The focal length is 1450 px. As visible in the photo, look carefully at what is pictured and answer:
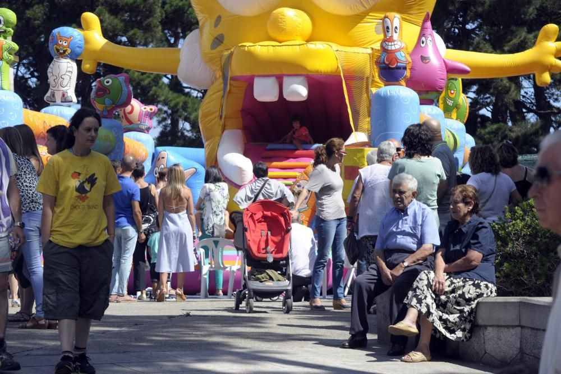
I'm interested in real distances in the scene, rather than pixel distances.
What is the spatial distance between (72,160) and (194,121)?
4312 cm

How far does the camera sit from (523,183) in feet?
38.9

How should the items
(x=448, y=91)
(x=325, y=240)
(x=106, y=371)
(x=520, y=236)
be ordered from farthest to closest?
(x=448, y=91), (x=325, y=240), (x=520, y=236), (x=106, y=371)

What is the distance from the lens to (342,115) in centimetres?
2839

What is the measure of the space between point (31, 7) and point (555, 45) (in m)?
28.0

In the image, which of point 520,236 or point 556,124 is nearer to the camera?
point 520,236

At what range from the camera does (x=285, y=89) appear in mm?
23908

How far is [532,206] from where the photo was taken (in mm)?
9794

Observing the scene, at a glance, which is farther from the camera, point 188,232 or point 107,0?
point 107,0

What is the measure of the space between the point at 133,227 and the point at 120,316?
2.97m

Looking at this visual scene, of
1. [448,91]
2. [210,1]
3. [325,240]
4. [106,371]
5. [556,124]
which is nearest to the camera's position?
[106,371]

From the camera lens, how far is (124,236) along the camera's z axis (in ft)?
51.8

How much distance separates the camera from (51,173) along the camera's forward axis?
829cm

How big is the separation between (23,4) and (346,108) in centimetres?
2861

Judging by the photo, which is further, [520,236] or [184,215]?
[184,215]

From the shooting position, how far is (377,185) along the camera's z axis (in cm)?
1278

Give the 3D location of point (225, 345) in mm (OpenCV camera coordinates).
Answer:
(-385, 1104, 10069)

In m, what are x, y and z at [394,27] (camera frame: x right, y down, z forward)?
(1.75, -2.45, 22.26)

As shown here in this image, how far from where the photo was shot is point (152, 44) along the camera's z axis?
5160 cm

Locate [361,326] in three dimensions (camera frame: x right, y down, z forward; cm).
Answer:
(56, 97, 1006)

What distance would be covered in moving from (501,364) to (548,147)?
5.42 m

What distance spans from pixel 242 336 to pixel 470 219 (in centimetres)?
232

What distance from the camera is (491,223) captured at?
10.4 m
